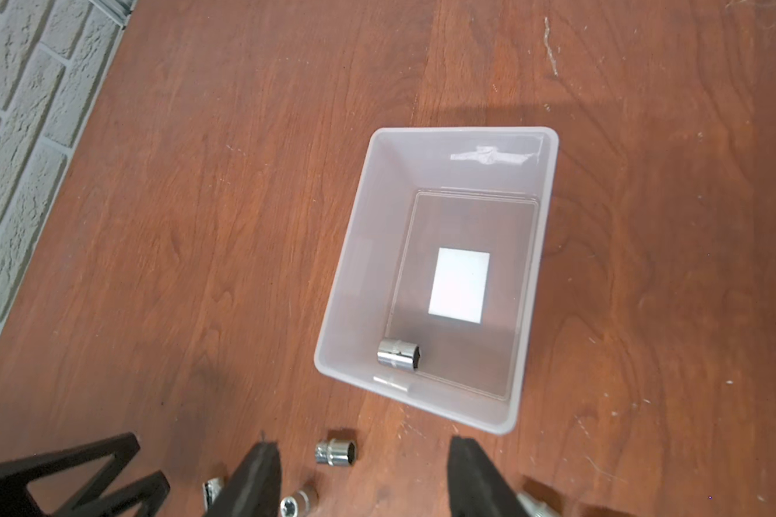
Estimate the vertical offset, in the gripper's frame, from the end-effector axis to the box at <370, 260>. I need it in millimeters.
Go 40 mm down.
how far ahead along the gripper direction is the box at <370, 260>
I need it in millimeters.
168 mm or so.
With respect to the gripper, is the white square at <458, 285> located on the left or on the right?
From what I can see, right.
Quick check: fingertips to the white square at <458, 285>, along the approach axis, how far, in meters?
Estimated 0.170 m.
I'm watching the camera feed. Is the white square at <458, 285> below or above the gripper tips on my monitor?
In the frame, the white square at <458, 285> is above the gripper tips.
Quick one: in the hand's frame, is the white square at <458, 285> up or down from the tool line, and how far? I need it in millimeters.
Move 60 mm down.
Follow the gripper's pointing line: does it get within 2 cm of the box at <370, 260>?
No.
